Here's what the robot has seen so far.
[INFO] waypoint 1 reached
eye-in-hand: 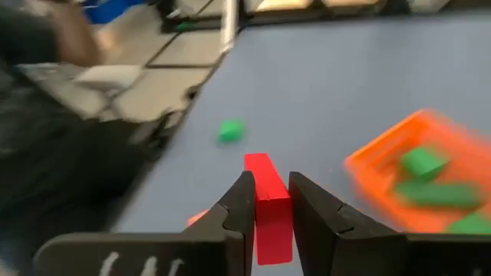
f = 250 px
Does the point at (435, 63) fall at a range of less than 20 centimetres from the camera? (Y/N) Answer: N.
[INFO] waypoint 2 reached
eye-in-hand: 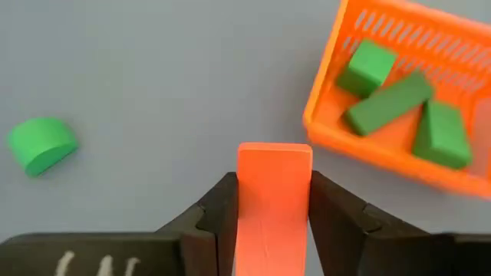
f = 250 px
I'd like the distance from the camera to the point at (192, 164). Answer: About 19.0 centimetres.
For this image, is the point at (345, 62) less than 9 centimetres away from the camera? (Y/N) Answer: N.
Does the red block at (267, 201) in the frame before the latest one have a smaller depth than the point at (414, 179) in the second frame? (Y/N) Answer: Y.
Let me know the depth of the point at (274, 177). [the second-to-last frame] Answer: About 10.9 centimetres.
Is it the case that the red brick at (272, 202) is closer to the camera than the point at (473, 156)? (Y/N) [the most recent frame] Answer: Y.
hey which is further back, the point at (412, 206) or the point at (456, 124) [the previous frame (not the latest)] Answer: The point at (456, 124).
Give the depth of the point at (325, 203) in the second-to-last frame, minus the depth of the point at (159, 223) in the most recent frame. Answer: -10.3 centimetres.
